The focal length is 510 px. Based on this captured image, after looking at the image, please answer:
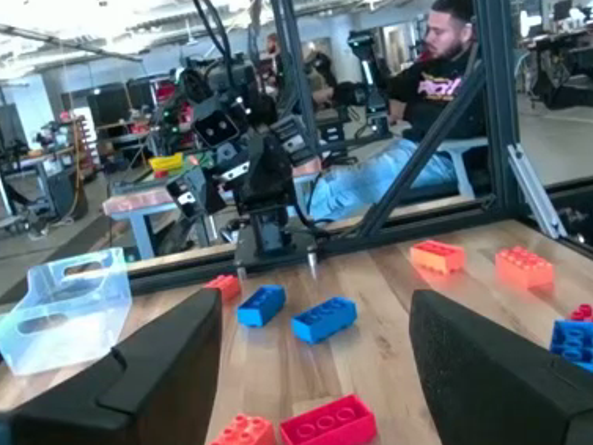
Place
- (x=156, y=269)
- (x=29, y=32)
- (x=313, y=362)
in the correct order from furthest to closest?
1. (x=29, y=32)
2. (x=156, y=269)
3. (x=313, y=362)

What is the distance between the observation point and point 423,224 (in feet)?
2.552

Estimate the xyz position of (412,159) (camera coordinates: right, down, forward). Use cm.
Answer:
(16.7, -9.1, 74.3)

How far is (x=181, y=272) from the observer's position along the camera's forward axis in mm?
781

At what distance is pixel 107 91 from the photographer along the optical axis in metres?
4.728

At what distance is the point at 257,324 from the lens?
0.585 meters

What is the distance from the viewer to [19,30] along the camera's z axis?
443.2cm

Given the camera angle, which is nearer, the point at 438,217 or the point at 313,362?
the point at 313,362

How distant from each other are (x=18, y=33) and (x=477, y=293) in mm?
5025

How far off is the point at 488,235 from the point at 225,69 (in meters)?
0.428

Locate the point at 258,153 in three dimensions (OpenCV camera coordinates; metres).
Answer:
(-0.045, -0.082, 0.603)

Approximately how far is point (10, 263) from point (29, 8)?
2.270m

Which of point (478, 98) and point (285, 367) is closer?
point (285, 367)

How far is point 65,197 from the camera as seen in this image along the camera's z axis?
4775 millimetres

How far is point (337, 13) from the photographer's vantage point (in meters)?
4.528

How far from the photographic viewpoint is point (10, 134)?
4.752 meters

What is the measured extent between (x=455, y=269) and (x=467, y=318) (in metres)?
0.572

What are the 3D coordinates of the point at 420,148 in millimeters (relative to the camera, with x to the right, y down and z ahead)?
(177, -106, 737)

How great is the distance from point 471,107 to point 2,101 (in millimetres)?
5062

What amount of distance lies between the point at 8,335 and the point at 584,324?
579mm

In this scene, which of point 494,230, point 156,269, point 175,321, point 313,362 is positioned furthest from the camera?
point 156,269

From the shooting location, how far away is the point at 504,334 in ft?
0.275
